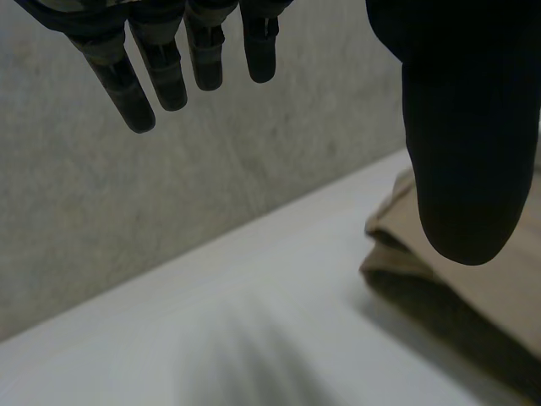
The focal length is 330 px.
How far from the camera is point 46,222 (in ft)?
1.811

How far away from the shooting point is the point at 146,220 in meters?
0.610

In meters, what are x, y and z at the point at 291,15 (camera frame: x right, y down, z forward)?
(0.040, -0.380, 0.658)

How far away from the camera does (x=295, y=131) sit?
0.694m

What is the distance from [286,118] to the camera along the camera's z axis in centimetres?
68.3

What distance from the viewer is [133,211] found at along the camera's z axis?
60.0 cm

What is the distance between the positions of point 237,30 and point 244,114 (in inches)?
6.10

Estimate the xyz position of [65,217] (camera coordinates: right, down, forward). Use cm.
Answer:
(-35.1, 2.0, 56.1)

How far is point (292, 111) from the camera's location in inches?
26.99

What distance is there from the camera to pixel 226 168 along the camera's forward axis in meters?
0.651

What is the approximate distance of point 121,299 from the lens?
554mm

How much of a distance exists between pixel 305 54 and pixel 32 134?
0.518 meters

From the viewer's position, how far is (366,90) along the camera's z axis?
74.3 cm

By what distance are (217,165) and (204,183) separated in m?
0.042

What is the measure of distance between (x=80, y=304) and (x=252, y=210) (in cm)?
35.5

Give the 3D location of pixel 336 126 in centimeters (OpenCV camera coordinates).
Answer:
(14.2, -17.4, 72.7)

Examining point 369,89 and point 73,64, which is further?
point 369,89

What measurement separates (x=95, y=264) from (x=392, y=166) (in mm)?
620

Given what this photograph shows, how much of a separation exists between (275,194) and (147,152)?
10.38 inches

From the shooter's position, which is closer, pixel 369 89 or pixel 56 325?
pixel 56 325
